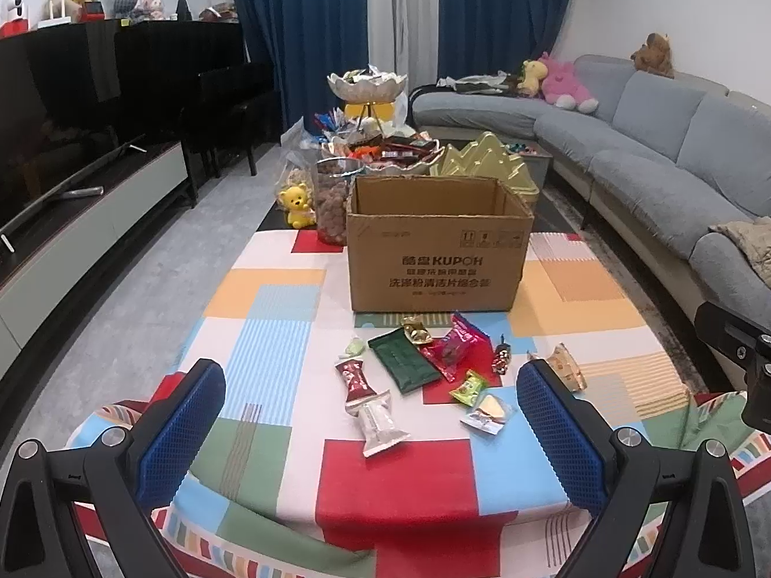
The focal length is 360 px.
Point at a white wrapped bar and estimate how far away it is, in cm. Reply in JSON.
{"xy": [381, 421], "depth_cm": 32.9}
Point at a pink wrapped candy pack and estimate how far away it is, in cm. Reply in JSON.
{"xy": [453, 344], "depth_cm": 40.6}
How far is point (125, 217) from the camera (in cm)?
124.3
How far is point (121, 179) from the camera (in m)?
1.23
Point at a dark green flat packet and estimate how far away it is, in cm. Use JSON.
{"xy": [404, 360], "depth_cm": 41.7}
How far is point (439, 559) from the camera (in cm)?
27.2
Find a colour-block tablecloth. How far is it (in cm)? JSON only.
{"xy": [398, 474], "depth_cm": 30.3}
